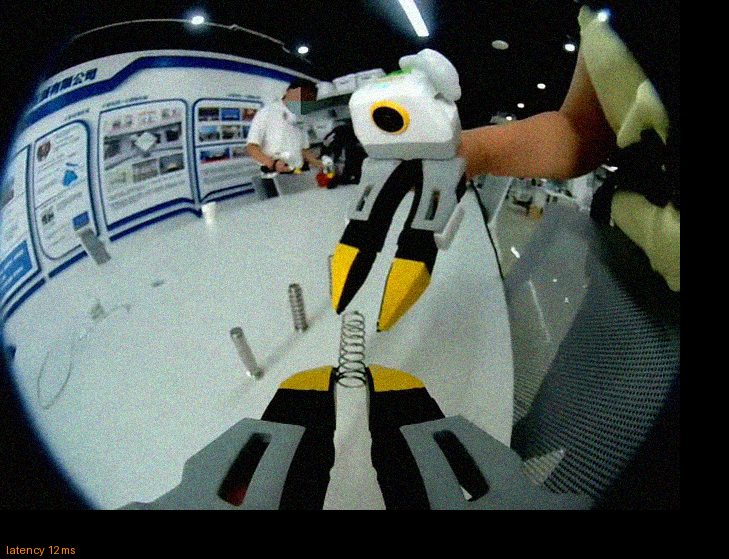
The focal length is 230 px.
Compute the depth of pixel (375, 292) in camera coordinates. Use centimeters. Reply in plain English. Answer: 31.7 cm, roughly.
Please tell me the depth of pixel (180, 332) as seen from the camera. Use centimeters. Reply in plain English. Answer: That's 23.5 cm.
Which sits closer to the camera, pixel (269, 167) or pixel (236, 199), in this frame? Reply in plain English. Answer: Looks like pixel (269, 167).
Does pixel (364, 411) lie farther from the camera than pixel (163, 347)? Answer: no
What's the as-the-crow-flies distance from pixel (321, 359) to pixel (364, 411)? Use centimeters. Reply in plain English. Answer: Around 7.2 cm.
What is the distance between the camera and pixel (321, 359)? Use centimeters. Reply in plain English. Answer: About 20.8 cm from the camera.
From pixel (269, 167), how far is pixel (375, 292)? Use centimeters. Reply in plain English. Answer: Approximately 135.3 cm.
